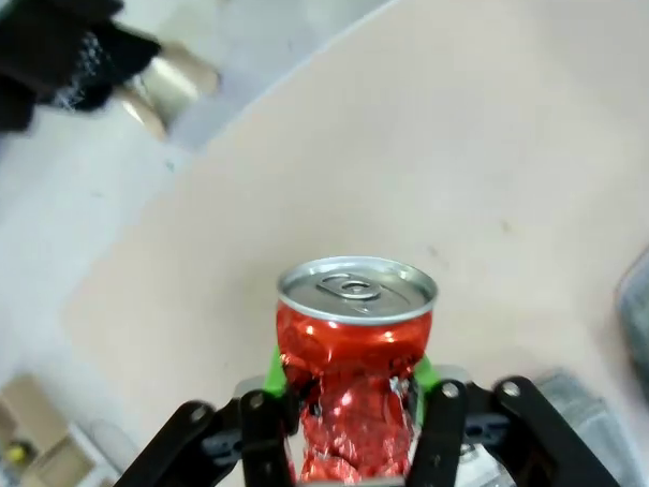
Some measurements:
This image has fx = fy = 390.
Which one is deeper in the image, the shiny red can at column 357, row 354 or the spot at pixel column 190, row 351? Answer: spot at pixel column 190, row 351
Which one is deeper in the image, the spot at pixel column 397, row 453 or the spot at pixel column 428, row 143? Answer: spot at pixel column 428, row 143
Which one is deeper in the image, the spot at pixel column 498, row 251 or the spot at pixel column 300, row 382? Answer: spot at pixel column 498, row 251
